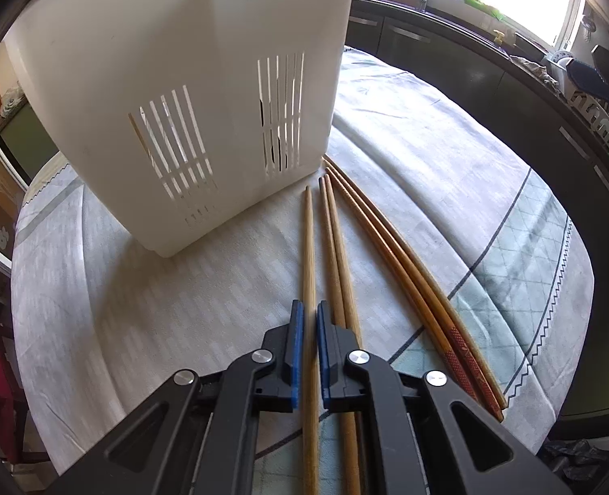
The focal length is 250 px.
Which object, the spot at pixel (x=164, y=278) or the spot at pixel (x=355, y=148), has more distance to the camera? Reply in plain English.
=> Out of the spot at pixel (x=164, y=278) and the spot at pixel (x=355, y=148), the one further from the camera is the spot at pixel (x=355, y=148).
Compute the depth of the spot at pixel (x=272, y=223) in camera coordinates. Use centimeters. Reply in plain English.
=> The z-distance from the camera to the spot at pixel (x=272, y=223) is 15.5 centimetres.
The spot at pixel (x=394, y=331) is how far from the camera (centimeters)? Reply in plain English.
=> Relative to the camera, the spot at pixel (x=394, y=331) sits at a depth of 12.6 centimetres.
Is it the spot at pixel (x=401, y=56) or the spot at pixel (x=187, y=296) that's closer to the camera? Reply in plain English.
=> Looking at the spot at pixel (x=401, y=56) and the spot at pixel (x=187, y=296), what sits nearer the lens is the spot at pixel (x=187, y=296).
